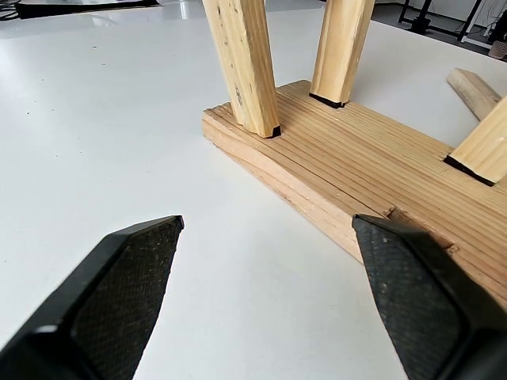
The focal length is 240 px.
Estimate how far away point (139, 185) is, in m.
0.191
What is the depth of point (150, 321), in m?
0.074
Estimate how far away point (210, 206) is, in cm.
18.1
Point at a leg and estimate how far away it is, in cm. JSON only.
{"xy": [238, 25], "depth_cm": 15.1}
